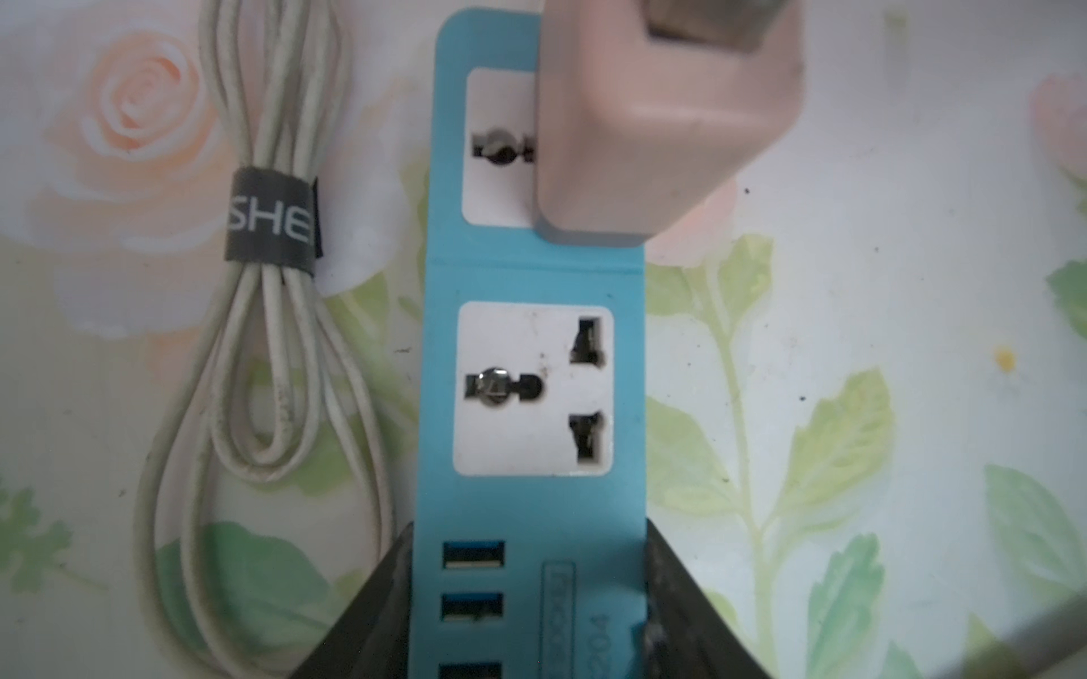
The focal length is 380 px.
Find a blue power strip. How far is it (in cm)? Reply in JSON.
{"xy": [530, 548], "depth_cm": 7.8}
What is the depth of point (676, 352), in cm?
11.7
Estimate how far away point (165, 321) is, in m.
0.10
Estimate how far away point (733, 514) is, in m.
0.12
